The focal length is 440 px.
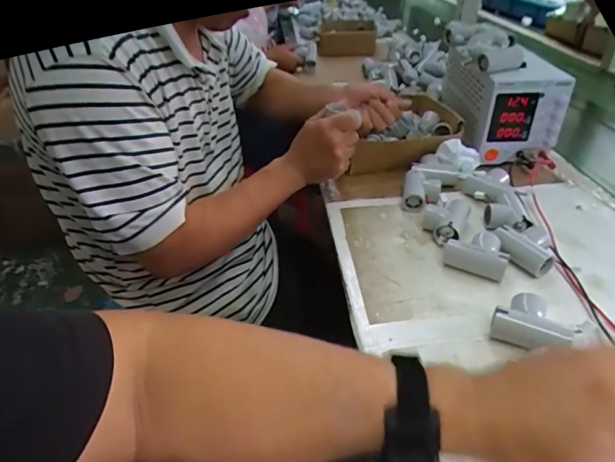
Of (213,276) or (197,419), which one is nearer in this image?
(197,419)

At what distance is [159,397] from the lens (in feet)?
0.884

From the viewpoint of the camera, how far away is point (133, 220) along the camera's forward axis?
1.821 feet

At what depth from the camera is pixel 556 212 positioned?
0.653 m

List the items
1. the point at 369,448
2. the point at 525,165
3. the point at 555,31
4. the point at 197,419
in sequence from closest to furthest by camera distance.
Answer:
1. the point at 197,419
2. the point at 369,448
3. the point at 525,165
4. the point at 555,31

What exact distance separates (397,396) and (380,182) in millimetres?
513

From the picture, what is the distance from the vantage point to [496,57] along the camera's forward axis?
2.314ft

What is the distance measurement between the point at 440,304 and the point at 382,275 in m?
0.083

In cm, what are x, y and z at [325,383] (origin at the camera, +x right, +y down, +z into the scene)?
(1.2, 10.0, 29.2)

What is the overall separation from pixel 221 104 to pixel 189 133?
13.6 cm

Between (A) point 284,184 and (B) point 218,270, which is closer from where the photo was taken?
(A) point 284,184

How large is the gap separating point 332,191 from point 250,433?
1.680ft

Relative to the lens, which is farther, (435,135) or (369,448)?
(435,135)

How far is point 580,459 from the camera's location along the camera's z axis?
0.863 feet

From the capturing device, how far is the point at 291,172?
0.650 m

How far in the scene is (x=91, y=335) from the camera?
10.71 inches

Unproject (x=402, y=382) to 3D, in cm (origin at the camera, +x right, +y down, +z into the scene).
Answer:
(6.7, 10.7, 31.2)

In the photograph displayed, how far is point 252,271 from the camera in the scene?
809 millimetres

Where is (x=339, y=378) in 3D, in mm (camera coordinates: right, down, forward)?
(21, 98, 293)

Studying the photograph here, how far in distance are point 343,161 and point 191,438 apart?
464 millimetres

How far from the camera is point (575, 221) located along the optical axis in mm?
640

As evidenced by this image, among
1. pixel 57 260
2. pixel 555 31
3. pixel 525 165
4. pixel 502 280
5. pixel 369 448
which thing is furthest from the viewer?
pixel 57 260

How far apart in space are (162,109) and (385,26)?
1415 mm
